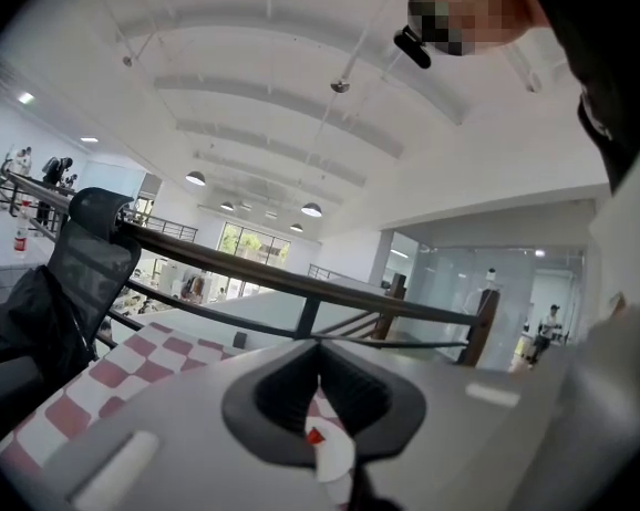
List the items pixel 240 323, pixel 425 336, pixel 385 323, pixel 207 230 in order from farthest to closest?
pixel 207 230 > pixel 425 336 > pixel 385 323 > pixel 240 323

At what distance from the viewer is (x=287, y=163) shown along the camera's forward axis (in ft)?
13.667

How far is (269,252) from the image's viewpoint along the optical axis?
18.570 ft

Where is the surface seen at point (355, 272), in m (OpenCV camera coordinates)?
(0.905, 0.431, 4.146)

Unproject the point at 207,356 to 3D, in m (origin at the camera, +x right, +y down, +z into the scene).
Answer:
(-0.321, 0.292, 0.379)

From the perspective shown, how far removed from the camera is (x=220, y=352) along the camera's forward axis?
0.423 m

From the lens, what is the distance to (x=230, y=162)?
4.469 meters

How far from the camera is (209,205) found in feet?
17.260

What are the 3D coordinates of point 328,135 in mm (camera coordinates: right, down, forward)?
(190, -2525, 3087)

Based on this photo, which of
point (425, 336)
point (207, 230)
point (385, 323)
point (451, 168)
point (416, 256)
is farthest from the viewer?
point (207, 230)

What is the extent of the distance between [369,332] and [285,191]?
4971 mm

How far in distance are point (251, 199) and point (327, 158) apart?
10.602 ft

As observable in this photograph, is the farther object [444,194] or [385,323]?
[385,323]

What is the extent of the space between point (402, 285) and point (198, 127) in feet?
19.053

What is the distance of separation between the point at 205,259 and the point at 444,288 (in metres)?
4.591

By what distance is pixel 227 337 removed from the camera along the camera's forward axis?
64.69 inches

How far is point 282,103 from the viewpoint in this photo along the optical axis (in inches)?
93.66

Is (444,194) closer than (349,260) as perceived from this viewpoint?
Yes

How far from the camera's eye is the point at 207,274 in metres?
5.320

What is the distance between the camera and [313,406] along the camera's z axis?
337 millimetres

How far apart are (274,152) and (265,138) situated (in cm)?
44.7

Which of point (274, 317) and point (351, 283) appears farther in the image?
point (351, 283)

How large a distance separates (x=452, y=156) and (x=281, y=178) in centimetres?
440.9
